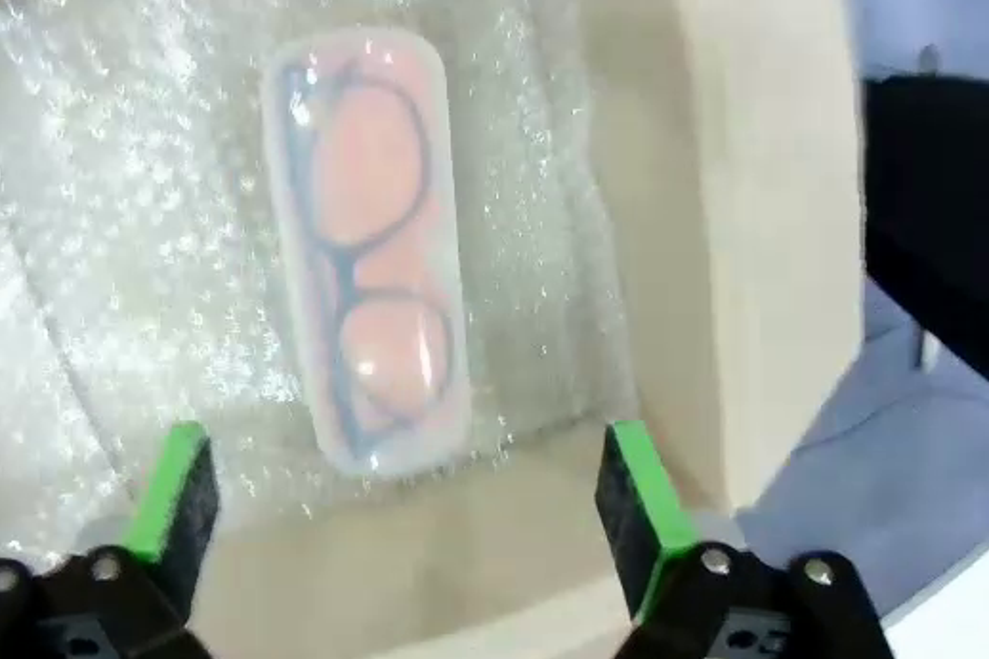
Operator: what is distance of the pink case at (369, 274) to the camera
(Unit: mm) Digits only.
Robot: 235
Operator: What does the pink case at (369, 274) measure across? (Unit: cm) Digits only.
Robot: 5.8
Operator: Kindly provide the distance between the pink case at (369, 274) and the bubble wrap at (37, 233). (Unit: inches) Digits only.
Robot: 4.9
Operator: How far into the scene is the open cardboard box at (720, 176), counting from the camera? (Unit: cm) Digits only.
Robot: 18.3
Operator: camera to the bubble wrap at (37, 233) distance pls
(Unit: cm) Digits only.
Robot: 22.1
